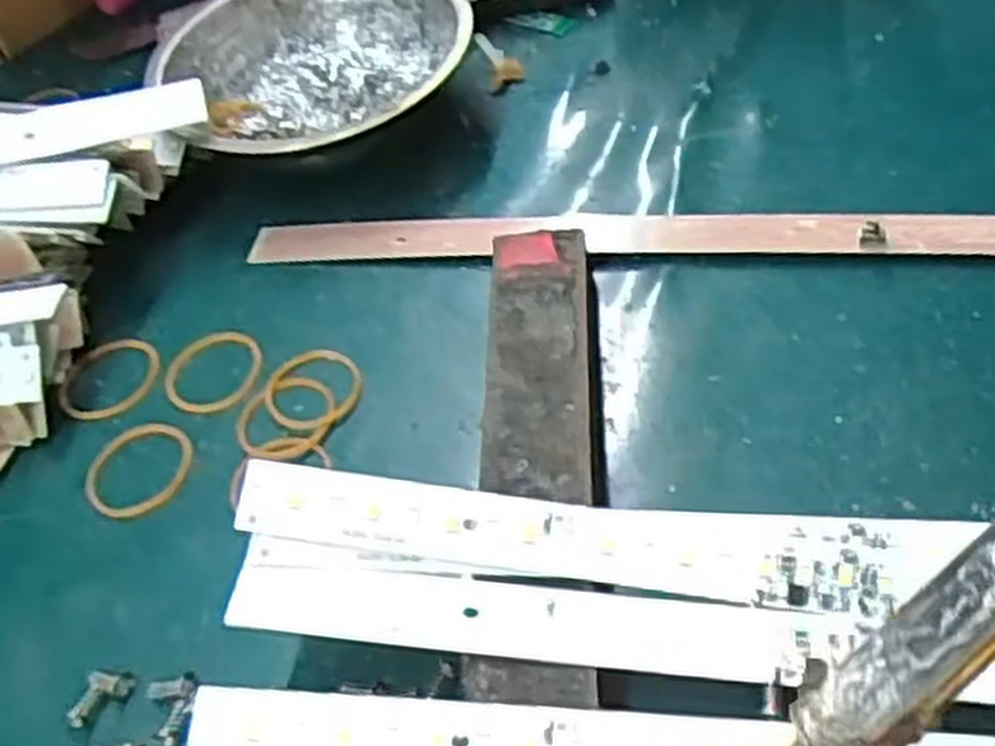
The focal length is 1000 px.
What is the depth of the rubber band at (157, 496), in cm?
31.3
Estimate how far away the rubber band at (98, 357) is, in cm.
34.1
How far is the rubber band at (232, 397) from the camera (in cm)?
33.9
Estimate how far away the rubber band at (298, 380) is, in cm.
32.9
